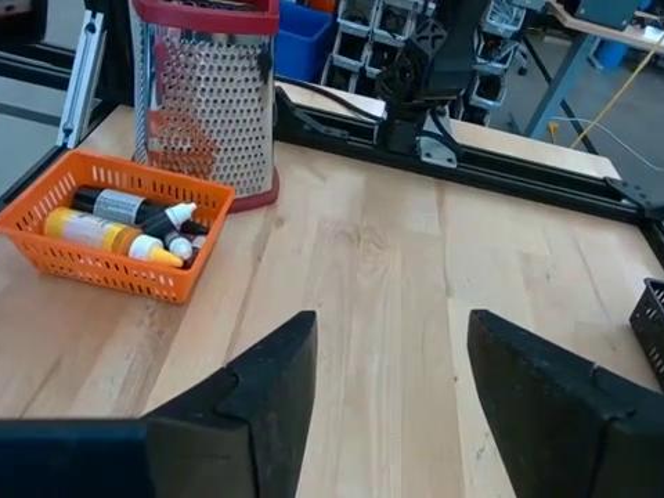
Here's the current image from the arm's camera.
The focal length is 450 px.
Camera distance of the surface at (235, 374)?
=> 2.8 inches.
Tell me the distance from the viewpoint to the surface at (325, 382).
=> 13.9 inches.
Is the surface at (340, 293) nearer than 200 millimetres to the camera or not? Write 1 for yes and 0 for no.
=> 0
